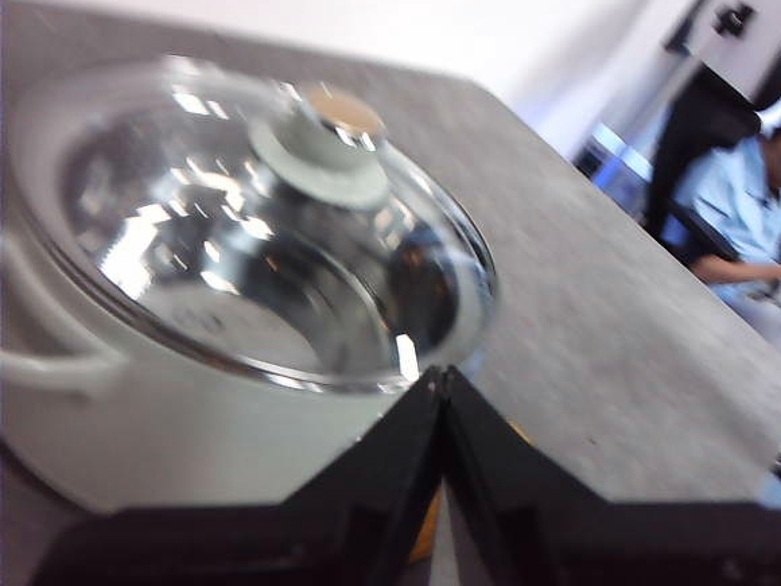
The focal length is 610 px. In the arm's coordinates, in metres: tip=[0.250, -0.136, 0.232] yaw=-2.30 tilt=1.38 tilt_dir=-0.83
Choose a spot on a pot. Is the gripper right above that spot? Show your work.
Pot: pixel (234, 270)
Where the gripper would land: below the picture
Offset right in the picture ≈ -0.062 m
Offset up in the picture ≈ 0.221 m
Picture right, in the arm's axes = (cos(yaw), sin(yaw)) = (cos(-2.30), sin(-2.30)) = (-0.666, -0.746)
Picture up, in the arm's axes = (-sin(yaw), cos(yaw)) = (0.746, -0.666)
Move = offset right × picture right + offset up × picture up = -0.062 × (-0.666, -0.746) + 0.221 × (0.746, -0.666) = (0.206, -0.101) m
Goal = tip + move = (0.250, -0.136) + (0.206, -0.101) = (0.456, -0.237) m
Length of the move = √(0.206² + (-0.101)²) = 0.229 m
Lined up (within 0.02 m)? 0.229 ≥ 0.02, so no
